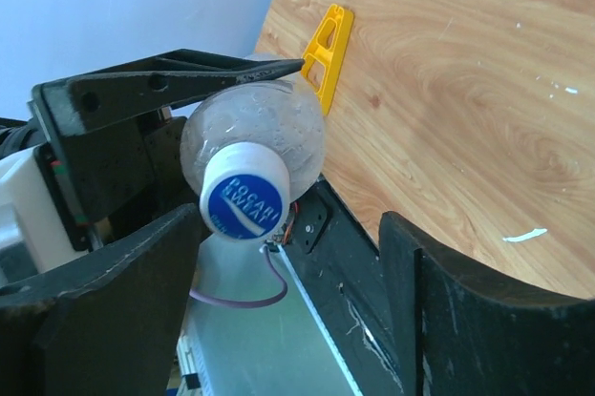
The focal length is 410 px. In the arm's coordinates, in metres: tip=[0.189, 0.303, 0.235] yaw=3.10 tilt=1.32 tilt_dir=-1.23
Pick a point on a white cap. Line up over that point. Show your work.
White cap: pixel (244, 188)
Spot straight below the gripper: (288, 214)
Error right in the picture ≈ 0.011 m (as if seen from straight overhead; perspective puts the point's pixel left of the landing spot)
Error up in the picture ≈ 0.006 m
Picture right, in the arm's axes = (cos(yaw), sin(yaw)) = (cos(3.10), sin(3.10)) = (-0.999, 0.042)
Picture up, in the arm's axes = (-sin(yaw), cos(yaw)) = (-0.042, -0.999)
Move = error right × picture right + error up × picture up = 0.011 × (-0.999, 0.042) + 0.006 × (-0.042, -0.999) = (-0.011, -0.006) m
Target = tip + move = (0.189, 0.303) + (-0.011, -0.006) = (0.178, 0.297) m
Length of the move = √((-0.011)² + (-0.006)²) = 0.013 m
Lined up before the move (within 0.02 m)? 0.013 < 0.02, so yes
